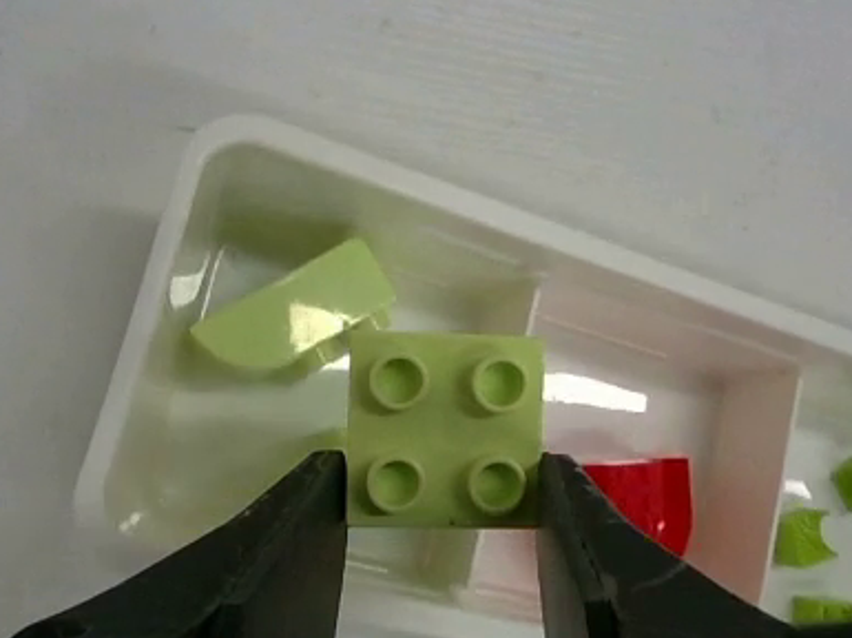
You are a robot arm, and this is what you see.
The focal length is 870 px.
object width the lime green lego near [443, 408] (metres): 0.032
